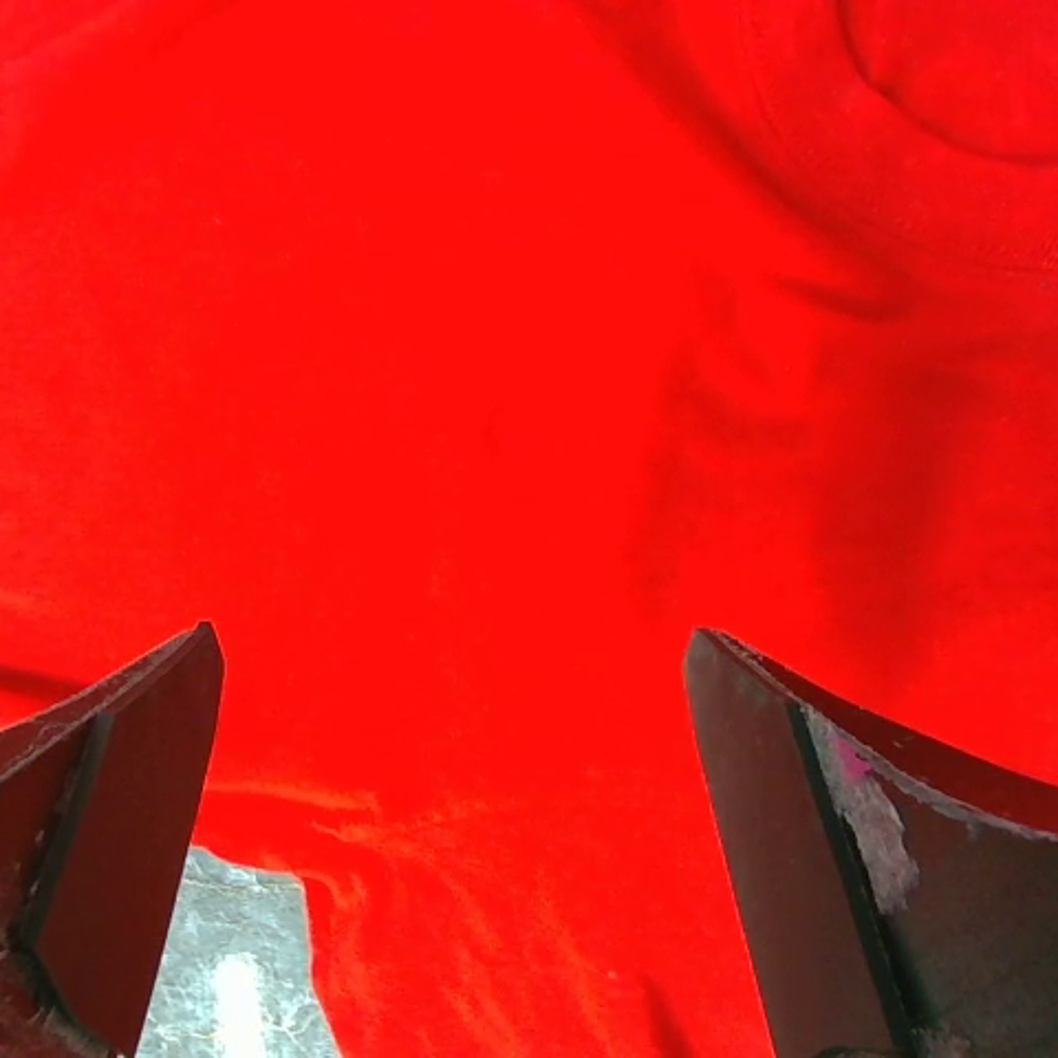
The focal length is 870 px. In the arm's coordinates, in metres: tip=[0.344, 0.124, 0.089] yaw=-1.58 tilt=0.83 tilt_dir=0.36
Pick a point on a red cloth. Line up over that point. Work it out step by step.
Red cloth: at (459, 351)
Where the gripper would land: (555, 588)
Gap right in the image ≈ -0.024 m
Gap up in the image ≈ 0.059 m
Image right, in the arm's axes = (cos(yaw), sin(yaw)) = (cos(-1.58), sin(-1.58)) = (-0.009, -1.000)
Image up, in the arm's axes = (-sin(yaw), cos(yaw)) = (1.000, -0.009)
Move = gap right * image right + gap up * image up = -0.024 * (-0.009, -1.000) + 0.059 * (1.000, -0.009) = (0.059, 0.023) m
Target = tip + move = (0.344, 0.124) + (0.059, 0.023) = (0.403, 0.147) m
Length of the move = sqrt(0.059^2 + 0.023^2) = 0.063 m
Lined up before the move (within 0.02 m)? 0.063 >= 0.02, so no
